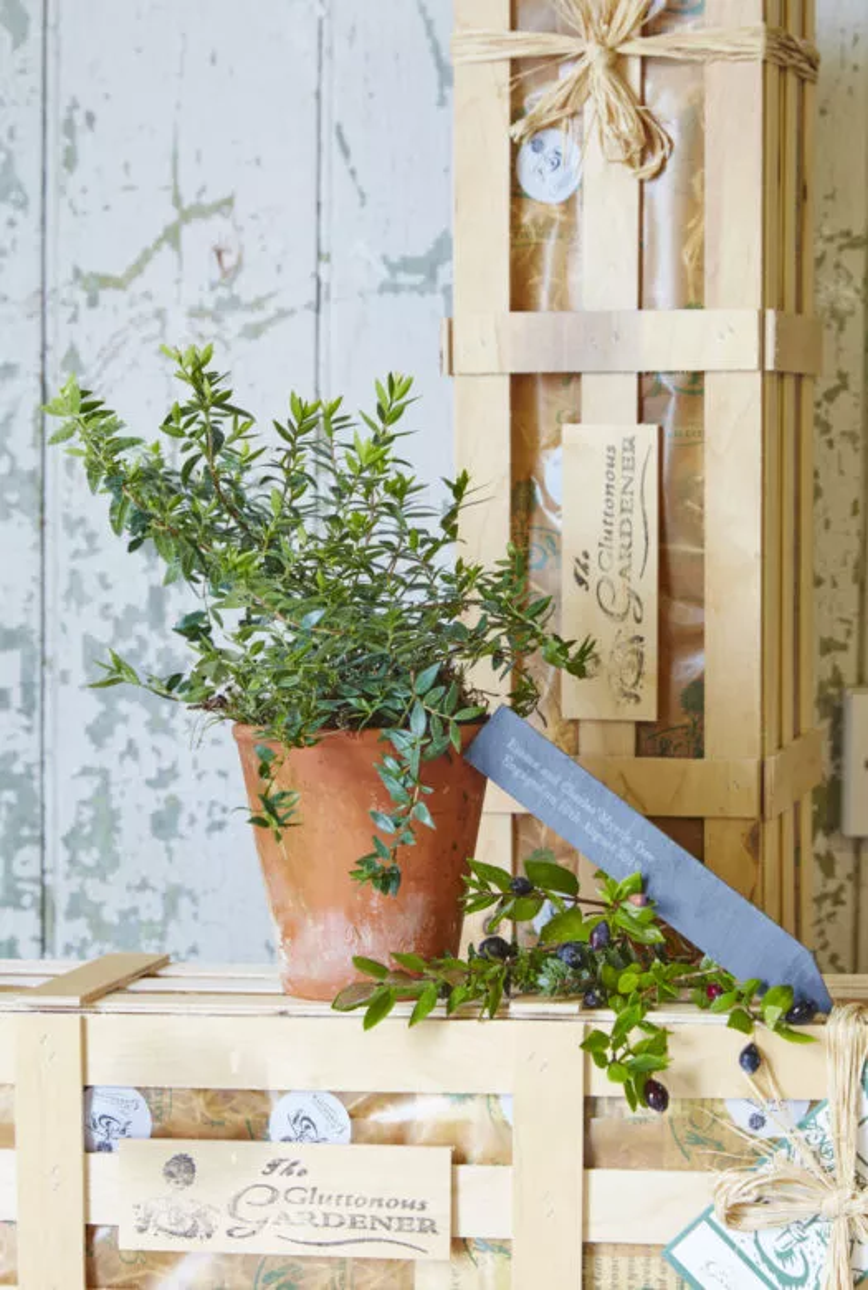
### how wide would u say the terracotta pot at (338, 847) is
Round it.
0.15 metres

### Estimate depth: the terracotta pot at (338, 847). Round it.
1.19 metres

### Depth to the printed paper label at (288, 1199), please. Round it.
1.16 metres

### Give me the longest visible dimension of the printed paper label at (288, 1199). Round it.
0.17 metres

